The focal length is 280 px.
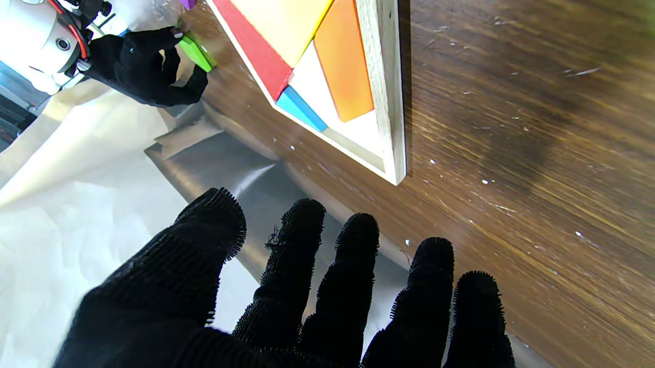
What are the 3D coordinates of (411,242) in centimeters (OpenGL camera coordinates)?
(12.4, -6.3, -38.0)

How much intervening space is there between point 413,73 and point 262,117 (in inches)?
13.90

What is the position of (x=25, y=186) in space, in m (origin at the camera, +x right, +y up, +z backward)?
(-0.854, 0.025, -0.796)

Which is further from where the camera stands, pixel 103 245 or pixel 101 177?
pixel 101 177

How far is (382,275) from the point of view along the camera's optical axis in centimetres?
47.1

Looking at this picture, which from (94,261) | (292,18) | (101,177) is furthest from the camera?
(101,177)

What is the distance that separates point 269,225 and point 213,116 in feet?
1.248

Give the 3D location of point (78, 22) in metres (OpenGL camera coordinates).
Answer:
(-0.266, 0.190, -0.301)

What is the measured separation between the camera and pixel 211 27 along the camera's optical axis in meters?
0.292

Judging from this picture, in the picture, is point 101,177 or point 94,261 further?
point 101,177

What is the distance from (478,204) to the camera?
178 millimetres

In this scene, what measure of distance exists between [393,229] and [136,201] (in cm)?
62.9

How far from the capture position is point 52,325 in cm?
59.1

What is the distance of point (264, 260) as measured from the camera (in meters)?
0.534

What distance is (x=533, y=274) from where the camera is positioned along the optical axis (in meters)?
0.198

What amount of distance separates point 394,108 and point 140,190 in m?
0.735

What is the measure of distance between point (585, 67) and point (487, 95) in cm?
3.3

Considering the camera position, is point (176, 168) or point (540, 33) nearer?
point (540, 33)

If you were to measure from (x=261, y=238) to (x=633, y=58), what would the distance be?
53.9cm

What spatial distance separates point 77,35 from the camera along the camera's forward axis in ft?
0.976

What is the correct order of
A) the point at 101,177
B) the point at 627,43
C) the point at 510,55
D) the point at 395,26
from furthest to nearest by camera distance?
the point at 101,177 → the point at 395,26 → the point at 510,55 → the point at 627,43

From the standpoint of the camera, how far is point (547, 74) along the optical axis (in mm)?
87

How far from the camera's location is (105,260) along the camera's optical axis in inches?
24.85
